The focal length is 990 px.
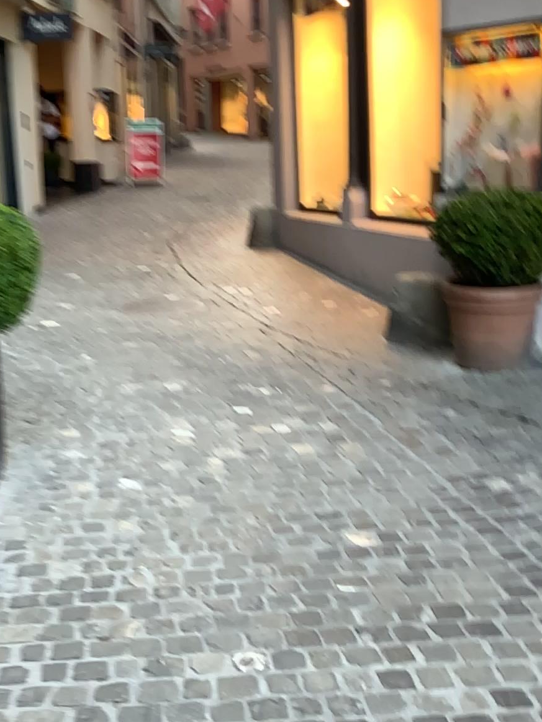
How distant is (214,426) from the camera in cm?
437

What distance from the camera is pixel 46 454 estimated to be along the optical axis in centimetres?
403

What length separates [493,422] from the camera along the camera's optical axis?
14.6ft

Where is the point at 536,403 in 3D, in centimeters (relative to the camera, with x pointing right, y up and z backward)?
(124, -20, -470)

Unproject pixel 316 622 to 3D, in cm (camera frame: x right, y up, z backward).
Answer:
(13, -73, -277)

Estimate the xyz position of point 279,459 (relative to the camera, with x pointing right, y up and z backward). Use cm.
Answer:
(3, -40, -402)

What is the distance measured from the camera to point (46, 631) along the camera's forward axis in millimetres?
2676

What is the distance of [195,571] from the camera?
10.1 feet

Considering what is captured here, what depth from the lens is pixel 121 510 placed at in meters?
3.54

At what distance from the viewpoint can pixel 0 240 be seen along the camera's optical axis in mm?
3736

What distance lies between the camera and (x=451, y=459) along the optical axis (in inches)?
159

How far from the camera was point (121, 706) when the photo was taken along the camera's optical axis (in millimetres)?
2328
